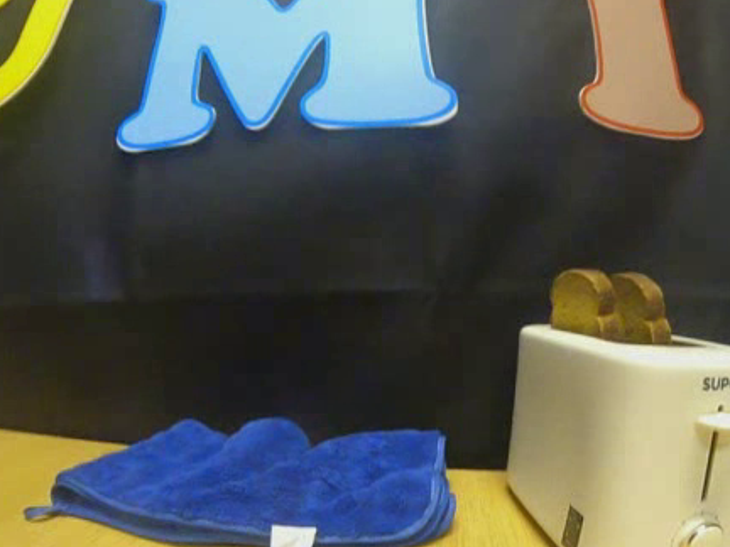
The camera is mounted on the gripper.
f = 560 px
- Give the depth of point (14, 458) relative to the camera.
- I'd say 18.3 inches.
- what depth is point (468, 242) at
- Maybe 20.2 inches.
- What's the depth to point (39, 463)?
- That's 18.0 inches.
- What's the camera's distance to point (19, 343)?
- It's about 21.3 inches away.
- Quick one: point (249, 409) nearer the lens than point (637, 434)? Return a boolean.
- false
- Tell me how far into the scene point (320, 9) sits, measured from the camera.
- Maybe 20.9 inches.
- Point (637, 434) and point (249, 409): distance?
- That's roughly 15.1 inches.
